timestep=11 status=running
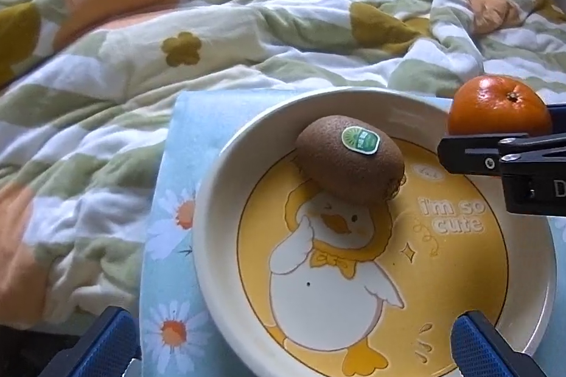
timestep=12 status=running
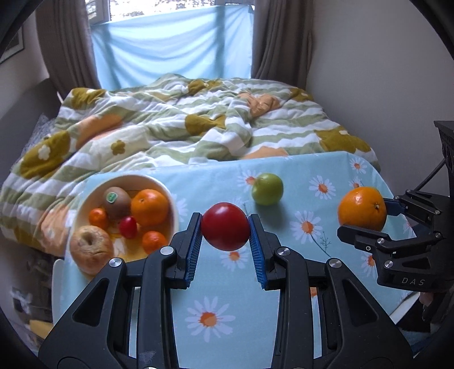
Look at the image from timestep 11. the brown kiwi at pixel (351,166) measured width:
0.046 meters.
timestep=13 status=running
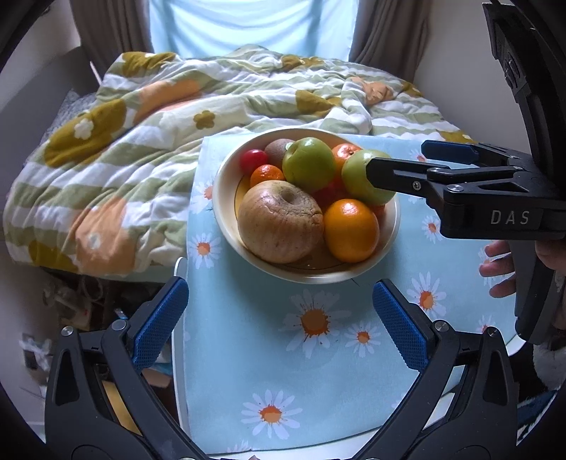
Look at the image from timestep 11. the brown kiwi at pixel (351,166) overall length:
0.065 meters.
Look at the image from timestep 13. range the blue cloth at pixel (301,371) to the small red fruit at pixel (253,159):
0.221 meters.
